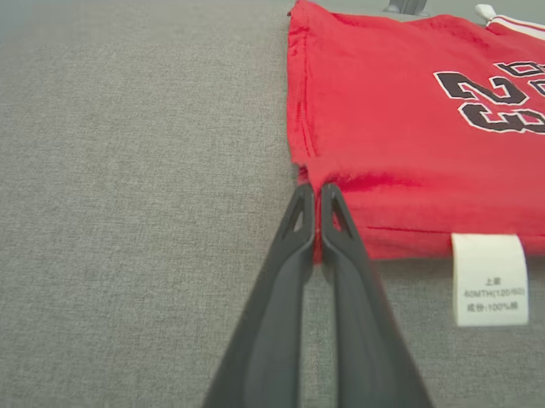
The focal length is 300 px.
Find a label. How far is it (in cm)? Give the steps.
Pixel: (490, 271)
Edges: (453, 280), (527, 278)
Apparent size = sqrt((527 - 453)^2 + (280 - 278)^2) = 74 px
True size: about 2.6 cm
Distance = focal length * true size / apparent size = 300 * 2.6 / 74 = 10.5 cm
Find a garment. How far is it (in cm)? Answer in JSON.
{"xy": [479, 129], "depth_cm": 23.9}
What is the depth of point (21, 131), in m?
0.219
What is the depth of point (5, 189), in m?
0.192
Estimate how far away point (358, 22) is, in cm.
32.6
